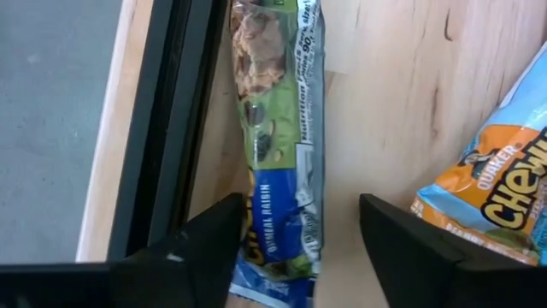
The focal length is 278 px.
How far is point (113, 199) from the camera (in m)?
0.10
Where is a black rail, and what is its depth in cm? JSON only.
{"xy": [163, 128], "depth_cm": 9.4}
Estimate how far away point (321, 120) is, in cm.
9.1
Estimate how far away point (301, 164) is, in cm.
8.1
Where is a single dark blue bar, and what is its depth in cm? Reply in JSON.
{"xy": [278, 145], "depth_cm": 8.1}
